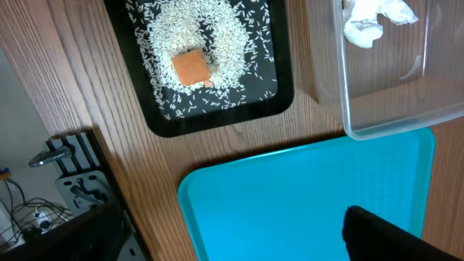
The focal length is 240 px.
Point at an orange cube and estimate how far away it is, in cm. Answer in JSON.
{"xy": [189, 62], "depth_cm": 28.0}
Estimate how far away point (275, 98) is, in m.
0.329
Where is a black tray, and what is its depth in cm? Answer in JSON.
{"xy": [176, 127], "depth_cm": 32.5}
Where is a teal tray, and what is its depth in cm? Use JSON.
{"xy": [264, 202], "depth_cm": 39.5}
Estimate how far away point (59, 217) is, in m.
1.292
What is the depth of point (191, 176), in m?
0.355
